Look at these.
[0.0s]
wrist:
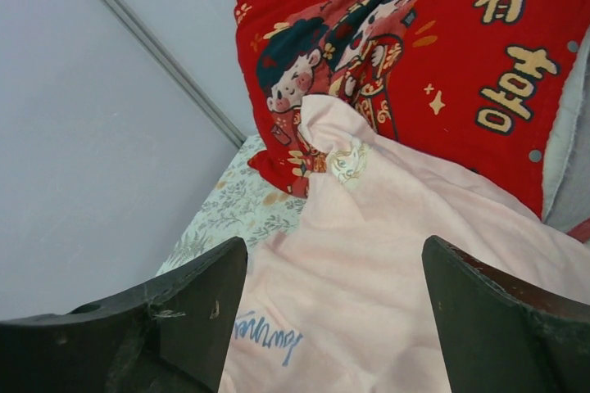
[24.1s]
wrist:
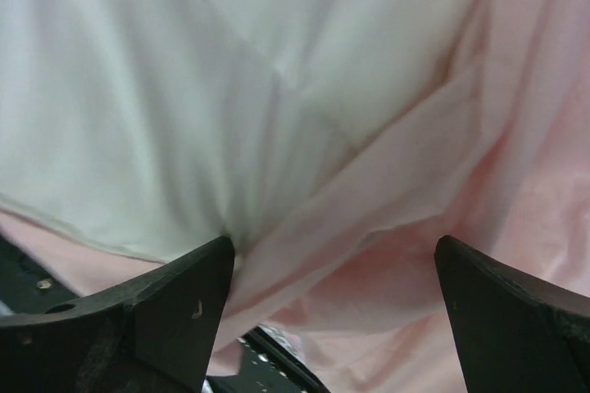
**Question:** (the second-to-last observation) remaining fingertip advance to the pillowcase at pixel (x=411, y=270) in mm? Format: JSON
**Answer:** {"value_mm": 100}

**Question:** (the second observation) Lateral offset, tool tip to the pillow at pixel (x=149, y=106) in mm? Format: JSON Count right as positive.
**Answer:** {"right_mm": -74}

